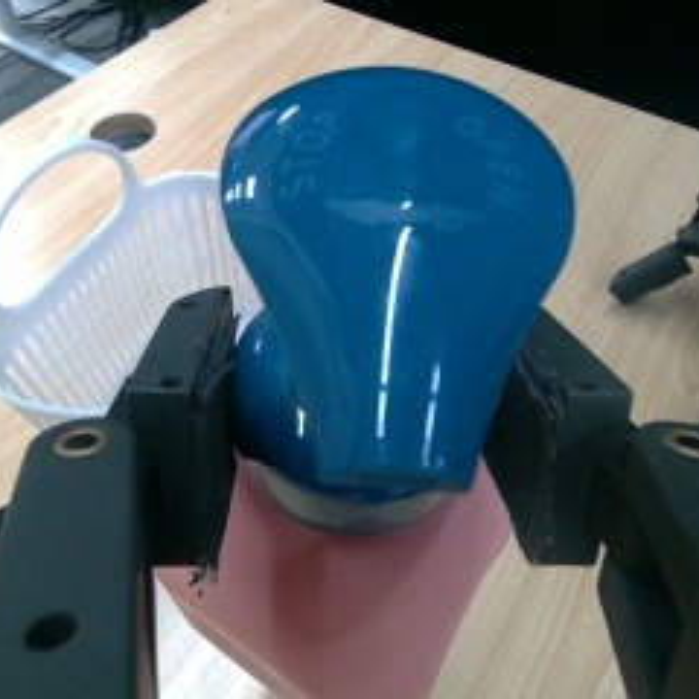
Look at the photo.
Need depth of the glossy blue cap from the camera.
Around 3.0in
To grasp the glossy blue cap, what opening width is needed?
Around 1.5in
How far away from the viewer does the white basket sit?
Around 12.1in
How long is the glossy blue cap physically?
Around 2.2in
